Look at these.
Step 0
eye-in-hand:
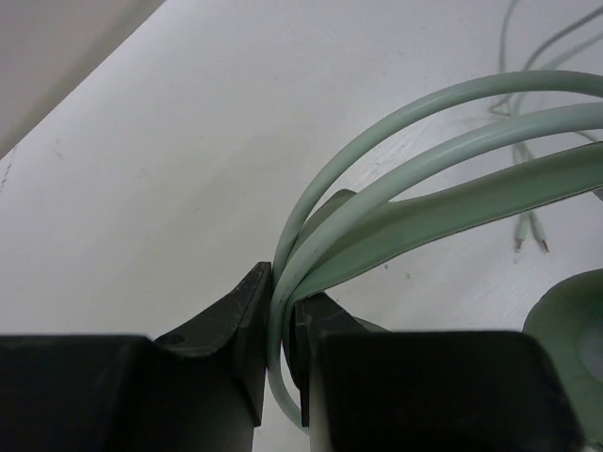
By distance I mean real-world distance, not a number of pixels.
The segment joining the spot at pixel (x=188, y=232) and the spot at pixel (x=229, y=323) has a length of 41.9 centimetres.
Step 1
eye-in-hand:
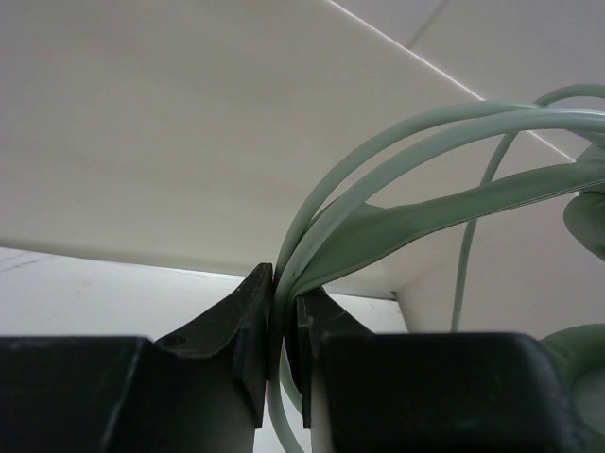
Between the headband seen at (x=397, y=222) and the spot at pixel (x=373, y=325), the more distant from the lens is the spot at pixel (x=373, y=325).
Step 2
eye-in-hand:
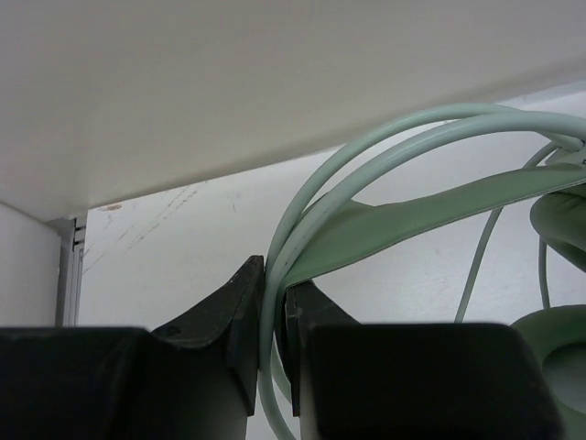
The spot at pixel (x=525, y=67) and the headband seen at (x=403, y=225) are 58.1 centimetres apart.
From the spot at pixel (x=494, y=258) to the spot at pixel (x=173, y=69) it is 49.3 centimetres.
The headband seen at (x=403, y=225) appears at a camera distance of 11.7 centimetres.
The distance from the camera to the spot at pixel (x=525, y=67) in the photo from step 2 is 54.1 centimetres.
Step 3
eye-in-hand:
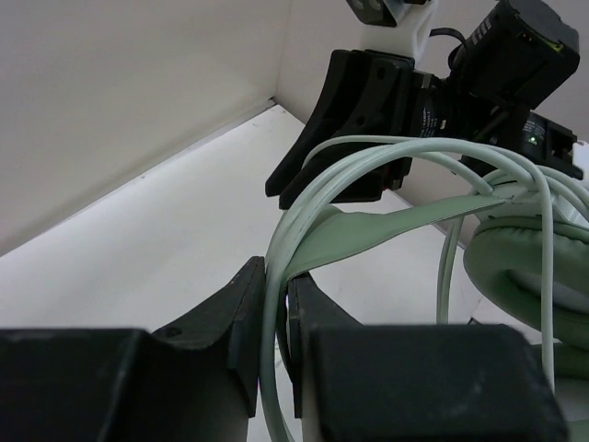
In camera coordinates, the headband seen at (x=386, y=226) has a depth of 12.7 centimetres.
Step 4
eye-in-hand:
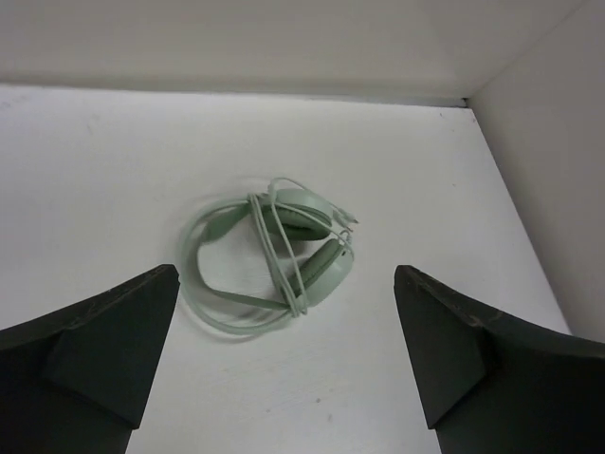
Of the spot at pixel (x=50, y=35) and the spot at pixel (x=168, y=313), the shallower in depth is the spot at pixel (x=168, y=313).
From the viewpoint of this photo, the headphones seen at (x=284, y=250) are 55.2 centimetres away.
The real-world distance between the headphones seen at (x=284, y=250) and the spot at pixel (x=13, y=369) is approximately 48.7 centimetres.
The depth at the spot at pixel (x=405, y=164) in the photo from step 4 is 72.4 centimetres.
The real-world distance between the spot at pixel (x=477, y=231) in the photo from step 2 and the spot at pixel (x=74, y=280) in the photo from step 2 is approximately 69.5 centimetres.
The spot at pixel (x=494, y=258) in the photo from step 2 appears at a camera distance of 49.8 centimetres.
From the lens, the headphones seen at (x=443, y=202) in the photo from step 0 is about 10.7 centimetres away.
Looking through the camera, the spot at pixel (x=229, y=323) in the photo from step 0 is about 8.6 centimetres away.
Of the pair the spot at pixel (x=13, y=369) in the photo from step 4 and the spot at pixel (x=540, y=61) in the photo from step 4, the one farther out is the spot at pixel (x=540, y=61) in the photo from step 4.
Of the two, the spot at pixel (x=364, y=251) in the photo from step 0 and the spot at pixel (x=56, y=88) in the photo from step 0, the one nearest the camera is the spot at pixel (x=364, y=251) in the photo from step 0.
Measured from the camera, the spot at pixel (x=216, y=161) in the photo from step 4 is 57.1 centimetres away.
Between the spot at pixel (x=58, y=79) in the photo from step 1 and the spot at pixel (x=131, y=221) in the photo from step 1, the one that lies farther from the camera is the spot at pixel (x=131, y=221) in the photo from step 1.
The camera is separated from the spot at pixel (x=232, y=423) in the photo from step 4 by 44.6 centimetres.
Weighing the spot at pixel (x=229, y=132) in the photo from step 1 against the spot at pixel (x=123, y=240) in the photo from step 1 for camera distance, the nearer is the spot at pixel (x=229, y=132) in the photo from step 1.
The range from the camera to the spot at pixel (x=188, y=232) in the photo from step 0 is 48.2 centimetres.
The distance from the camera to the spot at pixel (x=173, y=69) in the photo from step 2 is 43.2 centimetres.
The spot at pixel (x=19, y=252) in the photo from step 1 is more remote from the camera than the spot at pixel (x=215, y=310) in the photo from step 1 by 49.1 centimetres.
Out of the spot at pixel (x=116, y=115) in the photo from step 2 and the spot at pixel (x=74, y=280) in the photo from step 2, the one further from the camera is the spot at pixel (x=74, y=280) in the photo from step 2.
